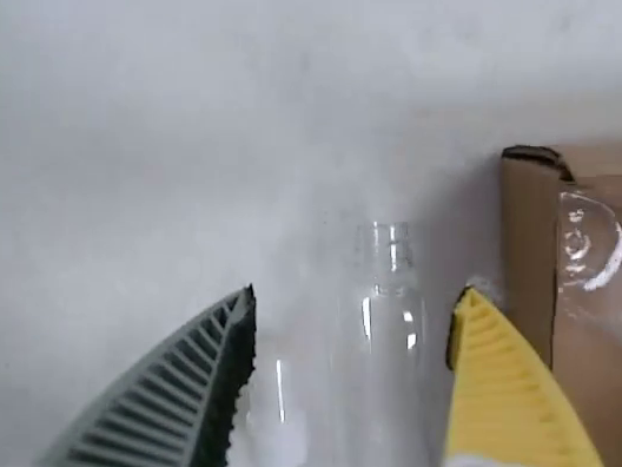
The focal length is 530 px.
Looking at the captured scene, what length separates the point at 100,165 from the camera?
19.6 cm

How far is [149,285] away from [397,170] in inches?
4.07

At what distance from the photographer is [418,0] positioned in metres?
0.185

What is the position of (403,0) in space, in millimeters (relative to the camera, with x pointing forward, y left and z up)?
(185, -32, 81)

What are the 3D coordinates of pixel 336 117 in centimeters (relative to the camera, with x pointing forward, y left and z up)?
(19.1, -0.9, 4.2)

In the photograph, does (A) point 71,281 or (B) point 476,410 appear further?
(A) point 71,281

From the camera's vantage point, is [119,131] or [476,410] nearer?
[476,410]

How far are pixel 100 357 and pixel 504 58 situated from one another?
0.614ft

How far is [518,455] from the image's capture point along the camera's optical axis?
0.275ft

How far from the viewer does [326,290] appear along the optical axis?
0.658ft

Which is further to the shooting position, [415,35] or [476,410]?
[415,35]

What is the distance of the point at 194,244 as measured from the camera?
0.654ft

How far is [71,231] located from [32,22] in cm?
7.7

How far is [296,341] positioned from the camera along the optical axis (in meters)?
0.204

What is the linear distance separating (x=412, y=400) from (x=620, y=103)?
0.428 feet

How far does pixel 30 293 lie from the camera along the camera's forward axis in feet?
0.669

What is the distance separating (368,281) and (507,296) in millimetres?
49

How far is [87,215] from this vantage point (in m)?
0.199

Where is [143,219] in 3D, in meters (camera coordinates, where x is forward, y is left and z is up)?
(0.198, 0.063, 0.005)

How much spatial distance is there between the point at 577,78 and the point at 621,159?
33 millimetres

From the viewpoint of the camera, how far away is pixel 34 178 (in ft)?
0.647
